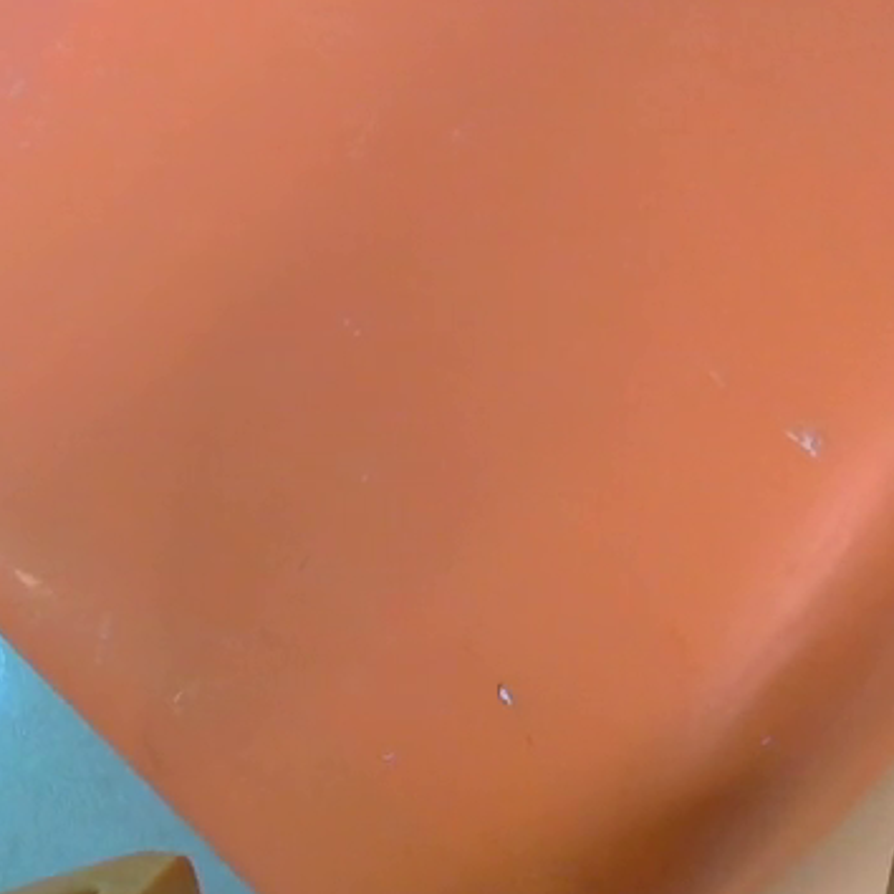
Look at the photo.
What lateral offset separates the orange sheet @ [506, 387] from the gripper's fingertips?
4 millimetres left.
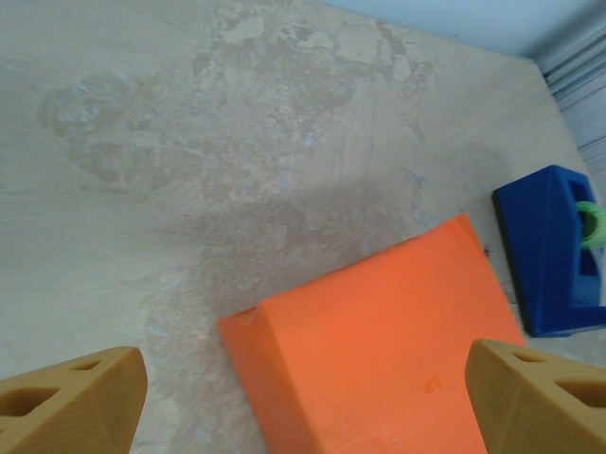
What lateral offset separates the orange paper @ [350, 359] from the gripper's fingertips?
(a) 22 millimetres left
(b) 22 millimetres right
b
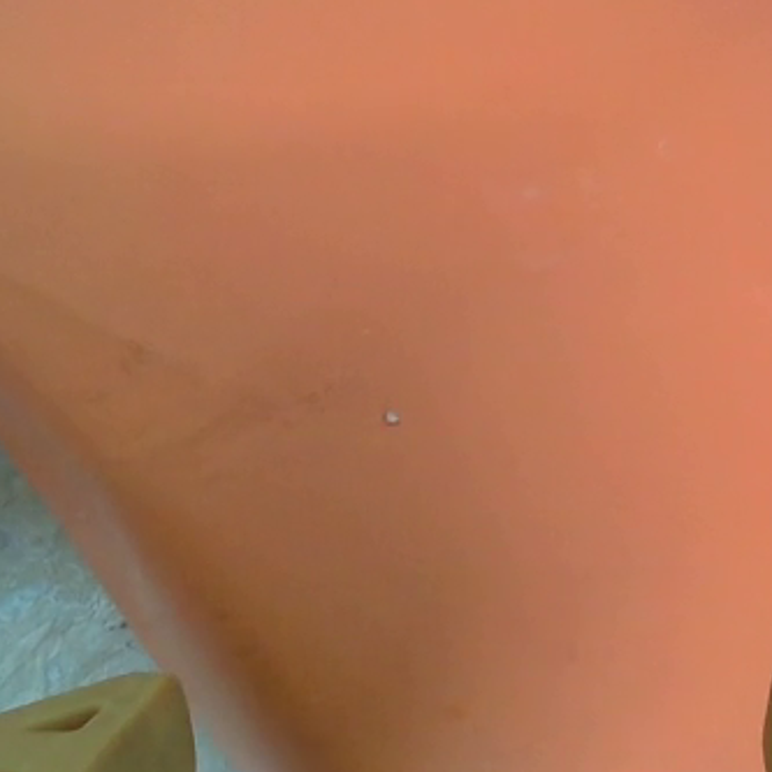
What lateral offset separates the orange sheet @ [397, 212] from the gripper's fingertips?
9 millimetres left.
